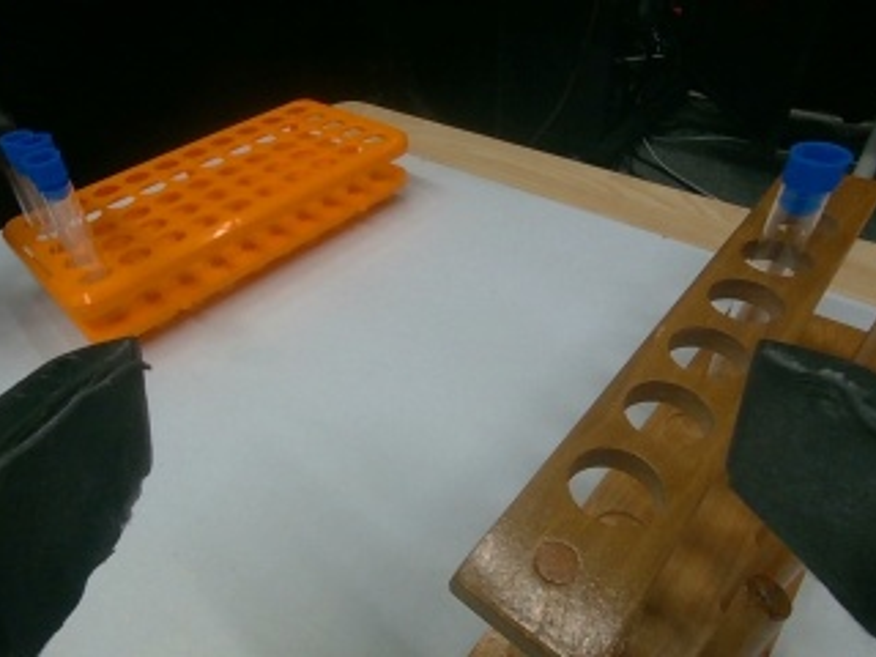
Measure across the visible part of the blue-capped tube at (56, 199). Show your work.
True span: about 6.0 cm
Opposite edges: (37, 149), (84, 268)
Apparent span = sqrt((84 - 37)^2 + (268 - 149)^2) = 128 px
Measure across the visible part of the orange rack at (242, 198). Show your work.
True span: about 23.9 cm
Opposite edges: (48, 289), (401, 134)
Apparent span = sqrt((401 - 48)^2 + (289 - 134)^2) = 386 px
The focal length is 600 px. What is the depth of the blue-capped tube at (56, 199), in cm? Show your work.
Distance = focal length * true span / apparent span = 600 * 6.0 / 128 = 28.1 cm
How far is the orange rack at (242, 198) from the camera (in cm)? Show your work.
Distance = focal length * true span / apparent span = 600 * 23.9 / 386 = 37.2 cm
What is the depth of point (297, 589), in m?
0.222
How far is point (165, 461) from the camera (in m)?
0.274
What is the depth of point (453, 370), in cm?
30.0
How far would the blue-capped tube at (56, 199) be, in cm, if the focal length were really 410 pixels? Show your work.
Distance = focal length * true span / apparent span = 410 * 6.0 / 128 = 19.2 cm
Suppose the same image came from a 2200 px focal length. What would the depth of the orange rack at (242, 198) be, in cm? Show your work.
Distance = focal length * true span / apparent span = 2200 * 23.9 / 386 = 136.2 cm
